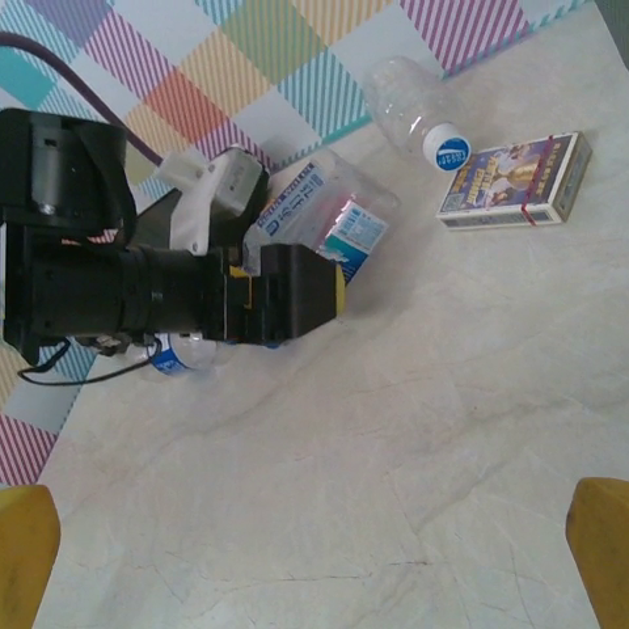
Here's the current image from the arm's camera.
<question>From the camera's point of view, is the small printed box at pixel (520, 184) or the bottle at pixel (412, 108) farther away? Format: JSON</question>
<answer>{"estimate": "bottle"}</answer>
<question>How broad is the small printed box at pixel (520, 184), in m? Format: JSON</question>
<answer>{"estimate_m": 0.087}</answer>
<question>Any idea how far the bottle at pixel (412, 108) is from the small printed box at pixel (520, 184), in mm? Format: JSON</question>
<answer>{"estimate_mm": 115}</answer>
